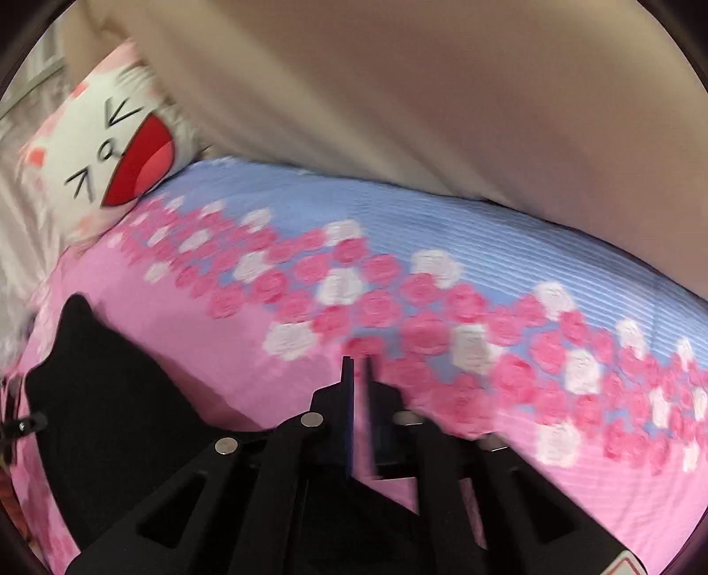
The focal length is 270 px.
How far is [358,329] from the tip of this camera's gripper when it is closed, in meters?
0.038

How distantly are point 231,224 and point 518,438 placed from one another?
0.289 metres

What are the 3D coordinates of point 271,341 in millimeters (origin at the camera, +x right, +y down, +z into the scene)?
(-52, 28, 164)

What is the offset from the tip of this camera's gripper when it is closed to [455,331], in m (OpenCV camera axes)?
(0.058, -0.016, 0.025)

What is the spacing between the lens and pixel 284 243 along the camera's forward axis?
8.52 inches

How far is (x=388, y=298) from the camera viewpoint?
17.3 cm

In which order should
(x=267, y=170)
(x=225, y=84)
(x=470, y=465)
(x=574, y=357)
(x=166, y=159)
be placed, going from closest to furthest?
(x=470, y=465) < (x=574, y=357) < (x=225, y=84) < (x=267, y=170) < (x=166, y=159)

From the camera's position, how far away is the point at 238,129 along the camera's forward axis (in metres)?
0.269

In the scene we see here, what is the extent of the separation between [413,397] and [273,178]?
26.8 cm

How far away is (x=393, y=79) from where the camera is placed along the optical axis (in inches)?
5.37

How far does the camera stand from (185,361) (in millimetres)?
162

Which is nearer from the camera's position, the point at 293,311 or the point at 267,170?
the point at 293,311

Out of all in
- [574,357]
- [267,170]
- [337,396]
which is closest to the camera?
[337,396]

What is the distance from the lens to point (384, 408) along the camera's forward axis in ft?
0.298

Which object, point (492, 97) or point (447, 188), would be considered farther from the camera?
point (447, 188)

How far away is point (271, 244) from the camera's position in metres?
0.217

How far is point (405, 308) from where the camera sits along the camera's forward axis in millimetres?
167

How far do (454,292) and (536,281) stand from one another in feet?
0.215

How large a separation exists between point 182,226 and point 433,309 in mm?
280

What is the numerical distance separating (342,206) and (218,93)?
8.11 inches

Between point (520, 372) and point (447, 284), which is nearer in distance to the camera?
point (520, 372)

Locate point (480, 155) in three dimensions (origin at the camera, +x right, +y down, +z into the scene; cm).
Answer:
(9.4, -10.6, 17.0)

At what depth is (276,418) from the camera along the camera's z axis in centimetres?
13.6

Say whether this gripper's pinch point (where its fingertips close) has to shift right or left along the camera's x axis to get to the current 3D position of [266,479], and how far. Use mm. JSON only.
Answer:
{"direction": "left", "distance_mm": 24}

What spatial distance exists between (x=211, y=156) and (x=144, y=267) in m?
0.232

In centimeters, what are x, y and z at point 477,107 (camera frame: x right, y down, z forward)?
(7.5, -11.7, 12.7)

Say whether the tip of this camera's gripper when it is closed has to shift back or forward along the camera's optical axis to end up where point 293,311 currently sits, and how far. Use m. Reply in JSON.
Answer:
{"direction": "forward", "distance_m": 0.047}
